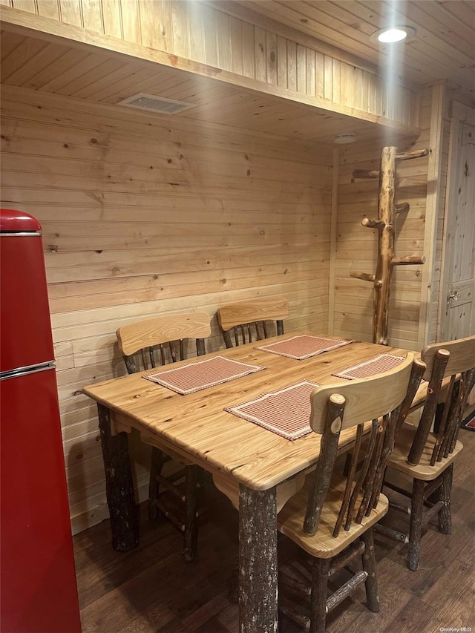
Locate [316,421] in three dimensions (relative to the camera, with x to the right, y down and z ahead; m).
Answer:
(0.22, 0.29, 1.23)

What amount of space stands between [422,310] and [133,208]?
6.75 feet

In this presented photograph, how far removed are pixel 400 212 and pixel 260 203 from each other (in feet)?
3.31

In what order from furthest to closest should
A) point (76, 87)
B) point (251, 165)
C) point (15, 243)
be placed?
point (251, 165) > point (76, 87) > point (15, 243)

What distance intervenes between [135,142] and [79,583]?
6.84ft

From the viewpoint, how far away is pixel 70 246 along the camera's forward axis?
2.09m

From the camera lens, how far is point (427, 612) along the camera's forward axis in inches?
68.2

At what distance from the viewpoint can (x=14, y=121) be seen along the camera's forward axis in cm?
186

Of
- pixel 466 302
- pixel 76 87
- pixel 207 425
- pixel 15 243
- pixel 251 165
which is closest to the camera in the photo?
pixel 15 243

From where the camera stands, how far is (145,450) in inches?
98.0

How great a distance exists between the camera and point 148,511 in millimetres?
2402

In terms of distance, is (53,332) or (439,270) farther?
(439,270)

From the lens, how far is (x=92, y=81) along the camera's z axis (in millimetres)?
1810

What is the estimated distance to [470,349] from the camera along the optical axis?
5.50 feet

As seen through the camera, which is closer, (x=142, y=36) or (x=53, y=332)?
(x=142, y=36)

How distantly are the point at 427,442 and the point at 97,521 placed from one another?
1.71 meters

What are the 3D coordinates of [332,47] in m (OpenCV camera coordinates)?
(0.49, -1.38, 2.27)

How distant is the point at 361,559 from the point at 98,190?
2.09m

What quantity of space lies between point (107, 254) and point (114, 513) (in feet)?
4.08

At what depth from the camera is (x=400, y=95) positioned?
2.79 meters

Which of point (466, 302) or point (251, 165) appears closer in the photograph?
point (251, 165)

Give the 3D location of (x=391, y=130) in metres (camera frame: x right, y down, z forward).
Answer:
(0.98, -1.19, 2.82)

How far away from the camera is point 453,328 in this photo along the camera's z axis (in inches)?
135
